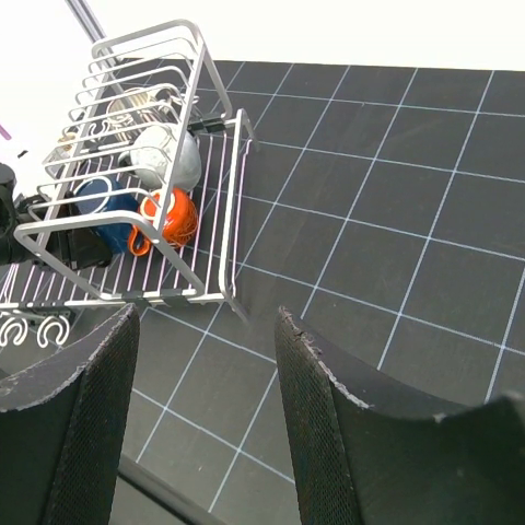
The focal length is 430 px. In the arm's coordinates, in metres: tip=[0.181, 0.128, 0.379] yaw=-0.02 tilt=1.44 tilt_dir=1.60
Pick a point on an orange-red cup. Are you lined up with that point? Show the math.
Orange-red cup: pixel (182, 218)
Where the gripper would land if lowered vertically: (336, 456)
Gap right in the image ≈ -0.149 m
Gap up in the image ≈ 0.285 m
Image right, in the arm's axes = (cos(yaw), sin(yaw)) = (cos(-0.02), sin(-0.02)) = (1.000, -0.020)
Image up, in the arm's axes = (-sin(yaw), cos(yaw)) = (0.020, 1.000)
Move = gap right · image right + gap up · image up = -0.149 · (1.000, -0.020) + 0.285 · (0.020, 1.000) = (-0.143, 0.288) m
New position = tip + move = (0.181, 0.128) + (-0.143, 0.288) = (0.038, 0.416) m
Length of the move = √((-0.143)² + 0.288²) = 0.322 m
Lined up (within 0.02 m)? 0.322 ≥ 0.02, so no
